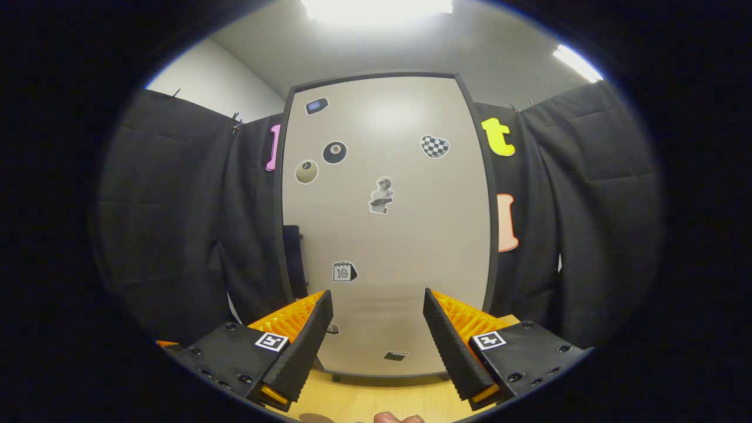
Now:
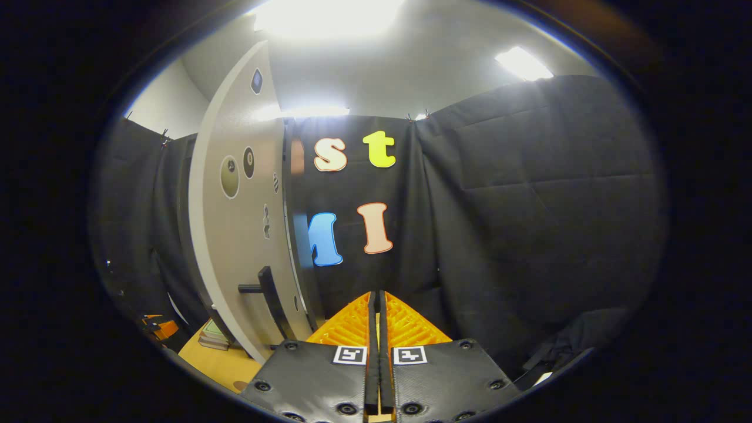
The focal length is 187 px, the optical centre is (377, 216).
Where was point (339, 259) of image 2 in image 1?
hidden
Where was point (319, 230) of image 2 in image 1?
hidden
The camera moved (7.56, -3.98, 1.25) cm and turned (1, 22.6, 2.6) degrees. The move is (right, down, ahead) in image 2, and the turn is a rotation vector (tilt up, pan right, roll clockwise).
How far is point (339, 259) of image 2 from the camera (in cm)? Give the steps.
Same point in image 1: hidden, so can't triangulate
Estimated depth ≈ 92.4 cm
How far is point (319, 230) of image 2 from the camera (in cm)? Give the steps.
Same point in image 1: hidden, so can't triangulate
Estimated depth ≈ 91.4 cm
